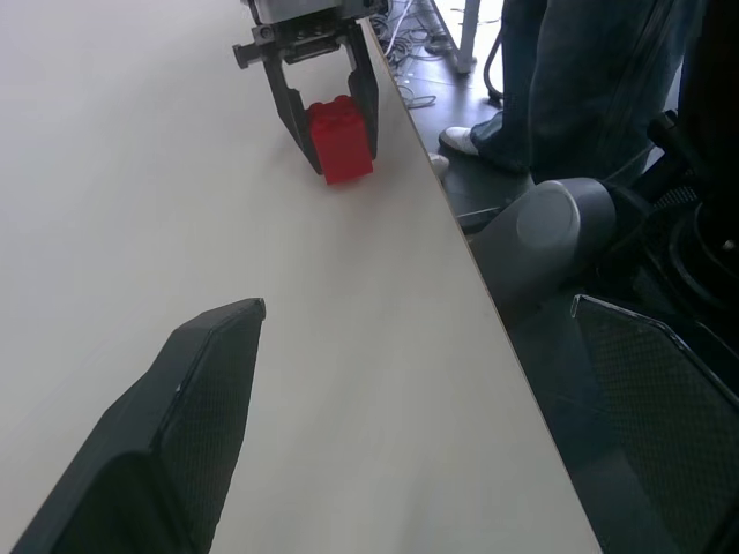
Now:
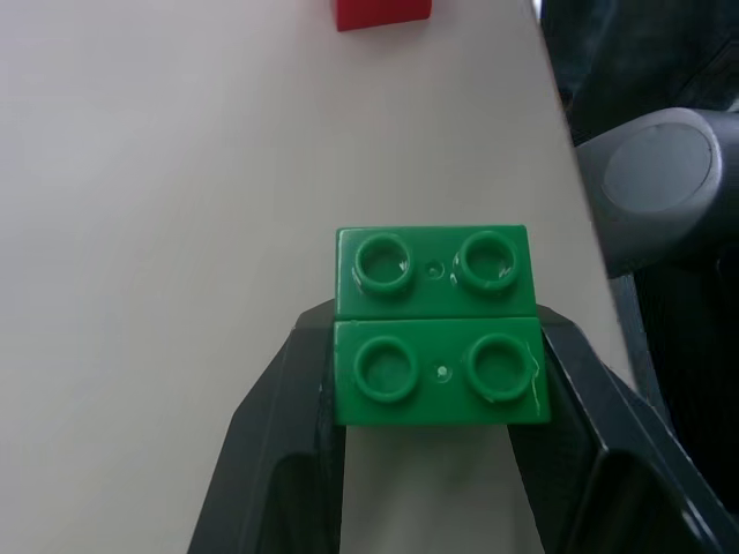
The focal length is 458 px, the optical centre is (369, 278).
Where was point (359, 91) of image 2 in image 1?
[368, 216]
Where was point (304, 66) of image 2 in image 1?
[337, 208]
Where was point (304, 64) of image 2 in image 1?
[337, 207]
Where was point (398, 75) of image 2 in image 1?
[385, 205]
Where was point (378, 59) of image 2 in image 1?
[373, 199]
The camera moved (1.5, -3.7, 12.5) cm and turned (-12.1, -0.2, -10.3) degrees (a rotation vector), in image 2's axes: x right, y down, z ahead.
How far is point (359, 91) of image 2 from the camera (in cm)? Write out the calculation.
Match in image 1: (368, 216)
Lens distortion: small
Corrected for the turn = (368, 216) rotated by (12.1, 0.2, 10.3) degrees = (390, 115)
Parallax in x = 390 − 359 = 31 px
Pixels from centre = 390 − 369 = 21 px
Depth = (focal length × move right − pixels from centre × move ahead) / parallax = (458 × 1.5 − 21 × 12.5) / 31 = (687 − 262.5) / 31 = 424.5 / 31 = 13.7 cm
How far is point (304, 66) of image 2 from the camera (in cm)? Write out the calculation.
Match in image 1: (337, 208)
Lens distortion: small
Corrected for the turn = (337, 208) rotated by (12.1, 0.2, 10.3) degrees = (360, 100)
Parallax in x = 360 − 304 = 56 px
Pixels from centre = 360 − 369 = -9 px
Depth = (focal length × move right − pixels from centre × move ahead) / parallax = (458 × 1.5 − (-9) × 12.5) / 56 = (687 − (-112.5)) / 56 = 799.5 / 56 = 14.3 cm
